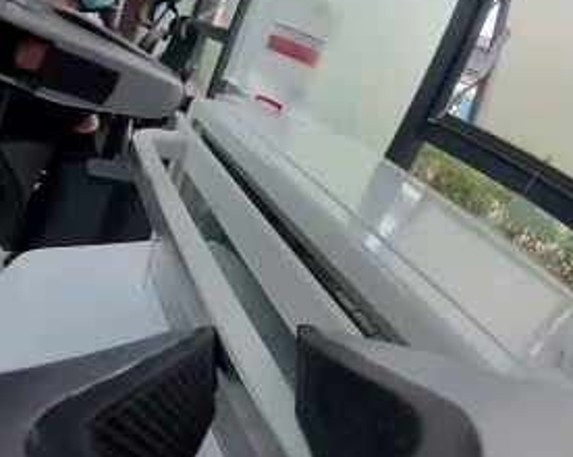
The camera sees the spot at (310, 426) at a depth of 9.3 centimeters.
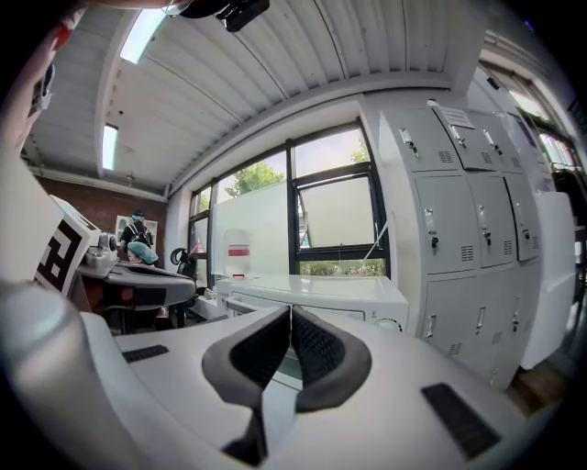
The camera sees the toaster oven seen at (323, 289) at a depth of 29.8 centimeters.
